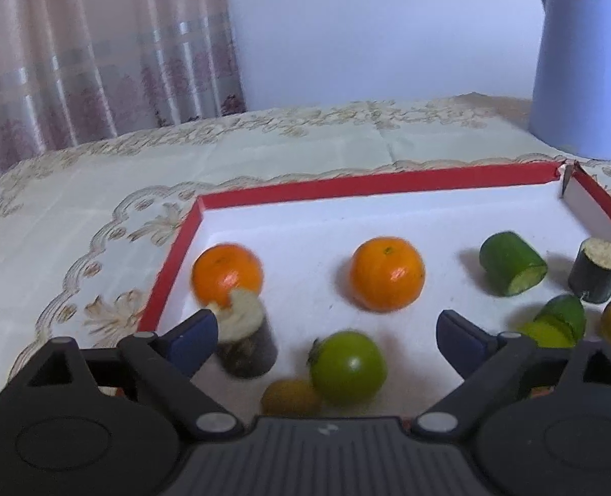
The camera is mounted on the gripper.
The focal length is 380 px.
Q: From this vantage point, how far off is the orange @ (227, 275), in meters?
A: Approximately 0.210m.
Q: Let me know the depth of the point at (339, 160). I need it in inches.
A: About 15.2in from the camera.
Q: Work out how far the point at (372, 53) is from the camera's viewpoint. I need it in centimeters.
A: Looks like 98.1cm.
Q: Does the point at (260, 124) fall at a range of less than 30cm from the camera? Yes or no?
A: No
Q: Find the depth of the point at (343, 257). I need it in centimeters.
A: The depth is 25.5cm.
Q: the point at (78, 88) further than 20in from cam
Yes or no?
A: Yes
